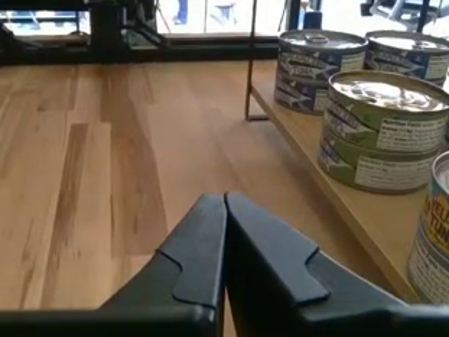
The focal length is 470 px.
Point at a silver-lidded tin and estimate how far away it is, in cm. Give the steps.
Pixel: (321, 52)
Endpoints: (279, 50), (363, 61)
Size in the image = sqrt((363 - 279)**2 + (61 - 50)**2) = 85 px
True size ~ 7.9 cm
Depth = focal length * true size / size in the image = 470 * 7.9 / 85 = 43.7 cm
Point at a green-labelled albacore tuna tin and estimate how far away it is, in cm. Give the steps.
Pixel: (387, 109)
Endpoints: (328, 100), (444, 124)
Size in the image = sqrt((444 - 328)**2 + (124 - 100)**2) = 118 px
True size ~ 7.7 cm
Depth = focal length * true size / size in the image = 470 * 7.7 / 118 = 30.7 cm
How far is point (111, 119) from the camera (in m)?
0.53
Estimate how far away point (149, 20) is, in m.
0.74
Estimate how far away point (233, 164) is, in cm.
44.6
